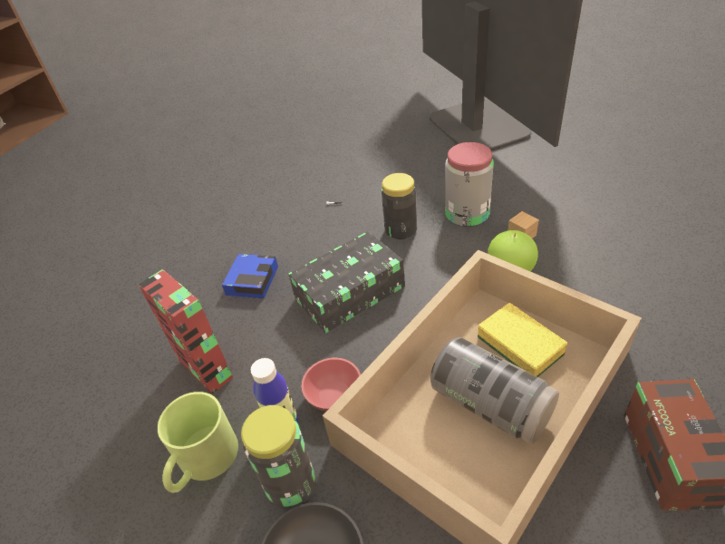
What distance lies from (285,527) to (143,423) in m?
0.286

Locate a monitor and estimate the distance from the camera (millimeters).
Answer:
[503,66], 1132 millimeters

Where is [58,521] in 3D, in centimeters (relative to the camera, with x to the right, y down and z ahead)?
(-39.5, 32.4, 70.9)

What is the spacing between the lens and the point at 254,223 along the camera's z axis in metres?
1.129

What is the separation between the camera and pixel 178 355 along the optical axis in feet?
2.796

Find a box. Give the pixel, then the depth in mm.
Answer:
(347,280), 888 mm

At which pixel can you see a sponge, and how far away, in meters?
(522, 340), 0.807 meters

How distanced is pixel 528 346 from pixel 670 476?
24.1cm

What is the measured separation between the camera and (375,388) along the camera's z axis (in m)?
0.759

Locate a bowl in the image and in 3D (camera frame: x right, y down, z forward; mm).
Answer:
(328, 382), at (-51, 165, 820)

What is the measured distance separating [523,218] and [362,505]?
1.909ft

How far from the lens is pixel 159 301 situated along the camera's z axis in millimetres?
731

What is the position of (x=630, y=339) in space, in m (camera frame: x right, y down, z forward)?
(0.370, 0.093, 0.755)

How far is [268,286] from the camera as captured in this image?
3.226 ft

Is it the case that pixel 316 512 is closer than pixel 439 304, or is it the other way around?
pixel 316 512

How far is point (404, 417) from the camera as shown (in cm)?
76.6

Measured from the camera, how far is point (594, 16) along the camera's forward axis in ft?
5.690

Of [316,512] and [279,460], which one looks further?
[316,512]

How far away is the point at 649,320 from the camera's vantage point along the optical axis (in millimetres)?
850

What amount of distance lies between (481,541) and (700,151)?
97.6cm

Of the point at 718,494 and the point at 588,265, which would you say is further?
the point at 588,265
